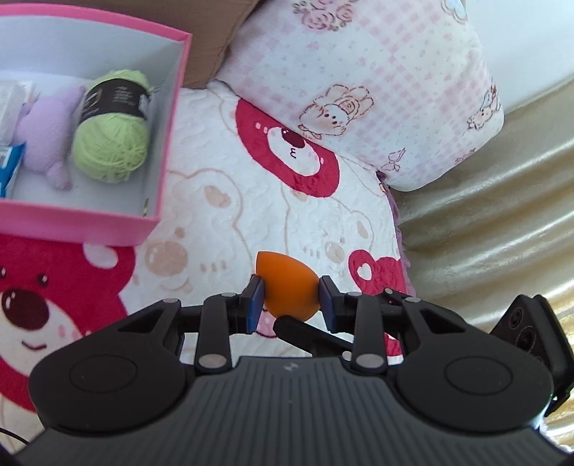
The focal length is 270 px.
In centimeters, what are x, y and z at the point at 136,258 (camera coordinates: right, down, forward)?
(-15.3, 3.7, 23.5)

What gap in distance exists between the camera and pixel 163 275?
0.813 ft

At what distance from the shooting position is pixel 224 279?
0.955ft

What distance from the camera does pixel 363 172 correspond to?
55.8 centimetres

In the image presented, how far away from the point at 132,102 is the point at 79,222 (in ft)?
0.404

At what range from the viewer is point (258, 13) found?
0.275m

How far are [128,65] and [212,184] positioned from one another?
7.25 inches

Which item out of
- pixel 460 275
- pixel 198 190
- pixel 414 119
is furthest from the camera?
pixel 460 275

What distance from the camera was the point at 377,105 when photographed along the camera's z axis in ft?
1.358

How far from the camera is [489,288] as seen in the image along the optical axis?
593 mm

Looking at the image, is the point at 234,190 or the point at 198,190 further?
the point at 234,190

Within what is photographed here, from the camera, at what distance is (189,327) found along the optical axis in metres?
0.094

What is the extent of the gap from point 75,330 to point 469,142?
0.788m

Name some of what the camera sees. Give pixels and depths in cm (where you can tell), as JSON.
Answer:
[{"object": "blue packet", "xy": [11, 165]}, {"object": "lilac plush", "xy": [47, 129]}, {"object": "pink checked pillow", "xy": [377, 82], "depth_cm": 37.1}, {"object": "orange egg-shaped sponge", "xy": [289, 287], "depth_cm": 15.5}, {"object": "pink box", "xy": [169, 118], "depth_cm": 18.8}]

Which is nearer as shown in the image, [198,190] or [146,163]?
[146,163]

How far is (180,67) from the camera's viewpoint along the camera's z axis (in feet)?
0.666

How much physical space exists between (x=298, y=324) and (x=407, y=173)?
55.8 centimetres

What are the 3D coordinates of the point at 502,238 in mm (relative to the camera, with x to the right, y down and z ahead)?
(620, 53, 593)
